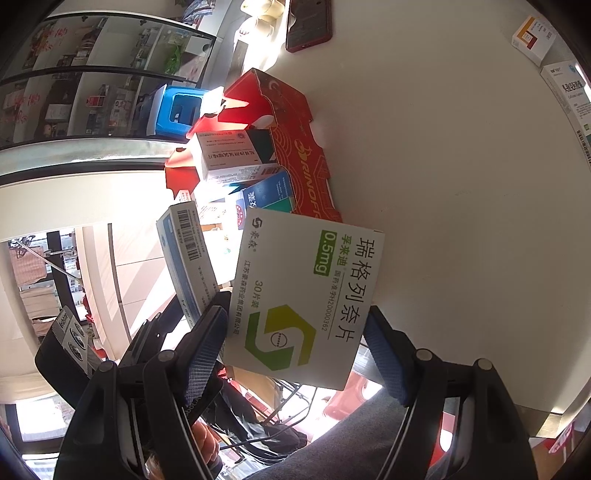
By my estimate, pixel x=235, y=133 is 9.0in from the camera.
In this image, the depth of pixel x=356, y=249 is roughly 4.1in.
Of pixel x=295, y=323 and pixel x=409, y=229, the one farther from the camera is pixel x=409, y=229.
Pixel x=252, y=250 is at a depth of 4.3in.
The camera's distance to pixel x=353, y=86 comes out to 7.8in.
Pixel x=297, y=162 has a depth from the camera of 7.3in.
